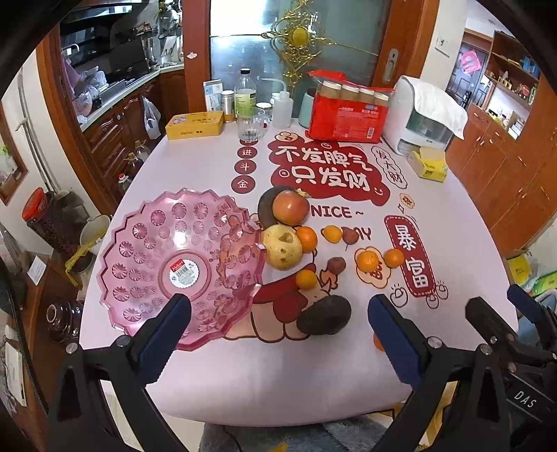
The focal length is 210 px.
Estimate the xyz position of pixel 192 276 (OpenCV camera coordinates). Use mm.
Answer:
(-144, 68, 339)

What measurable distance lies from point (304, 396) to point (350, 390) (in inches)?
2.87

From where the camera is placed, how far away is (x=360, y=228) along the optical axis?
0.436 m

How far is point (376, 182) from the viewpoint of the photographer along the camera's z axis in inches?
21.23

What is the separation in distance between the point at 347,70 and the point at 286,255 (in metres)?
0.727

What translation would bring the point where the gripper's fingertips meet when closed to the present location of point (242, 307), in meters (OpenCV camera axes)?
(-0.043, 0.055, 0.124)

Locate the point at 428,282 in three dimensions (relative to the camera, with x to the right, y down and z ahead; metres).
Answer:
(0.325, 0.101, 0.369)

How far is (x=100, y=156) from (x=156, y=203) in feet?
3.916

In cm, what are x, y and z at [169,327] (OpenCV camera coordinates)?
(-4.9, 4.1, 8.2)

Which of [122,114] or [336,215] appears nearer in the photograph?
[336,215]

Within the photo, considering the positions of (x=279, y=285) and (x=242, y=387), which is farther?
(x=279, y=285)

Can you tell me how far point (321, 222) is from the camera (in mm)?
435

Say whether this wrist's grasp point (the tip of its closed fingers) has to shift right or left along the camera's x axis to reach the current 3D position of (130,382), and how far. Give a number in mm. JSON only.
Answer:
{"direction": "left", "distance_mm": 47}

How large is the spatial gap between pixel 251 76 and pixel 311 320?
2.550 feet

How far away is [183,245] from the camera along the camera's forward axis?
0.368 meters

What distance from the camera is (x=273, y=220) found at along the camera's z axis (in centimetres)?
39.7

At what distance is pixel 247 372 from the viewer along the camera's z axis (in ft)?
0.867

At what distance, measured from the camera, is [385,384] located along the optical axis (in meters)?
0.255

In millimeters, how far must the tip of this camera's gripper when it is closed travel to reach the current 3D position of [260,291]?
219

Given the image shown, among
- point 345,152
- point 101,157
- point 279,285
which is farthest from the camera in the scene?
point 101,157

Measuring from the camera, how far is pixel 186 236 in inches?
14.59

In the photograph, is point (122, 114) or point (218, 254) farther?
point (122, 114)

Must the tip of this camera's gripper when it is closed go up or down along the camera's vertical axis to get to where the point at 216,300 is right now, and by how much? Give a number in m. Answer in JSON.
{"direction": "down", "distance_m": 0.064}

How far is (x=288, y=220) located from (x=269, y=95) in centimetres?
57.0

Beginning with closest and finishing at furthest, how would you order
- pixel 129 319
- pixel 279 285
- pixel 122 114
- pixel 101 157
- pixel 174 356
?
pixel 129 319
pixel 174 356
pixel 279 285
pixel 101 157
pixel 122 114

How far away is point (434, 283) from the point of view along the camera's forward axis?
1.210ft

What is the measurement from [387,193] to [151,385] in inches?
26.24
